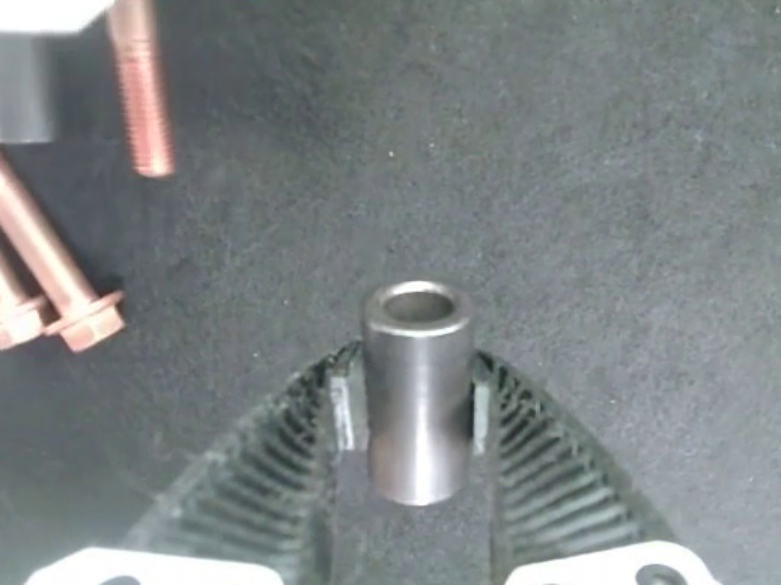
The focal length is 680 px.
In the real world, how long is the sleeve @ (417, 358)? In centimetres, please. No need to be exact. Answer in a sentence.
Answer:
In the real world, the longest dimension of the sleeve @ (417, 358) is about 4 cm.
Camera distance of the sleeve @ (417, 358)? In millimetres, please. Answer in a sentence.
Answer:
The sleeve @ (417, 358) is at a depth of 112 mm.
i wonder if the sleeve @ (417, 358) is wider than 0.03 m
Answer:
nope
